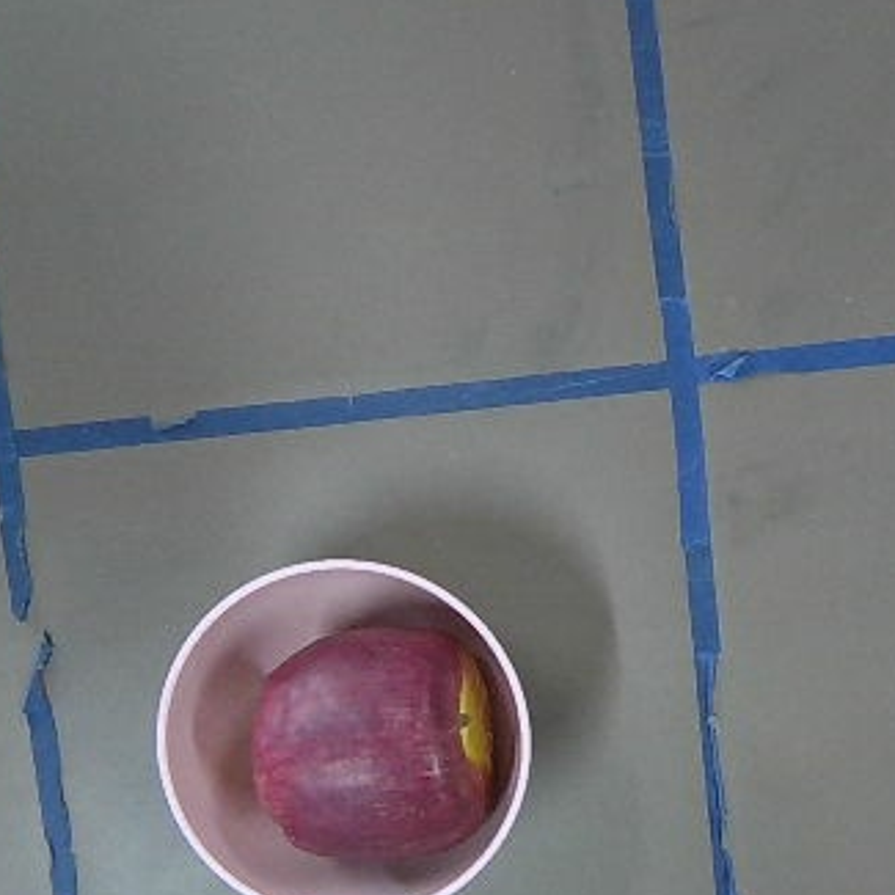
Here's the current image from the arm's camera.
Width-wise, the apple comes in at 0.075 m.
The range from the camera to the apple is 0.397 m.
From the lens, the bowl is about 0.442 m away.
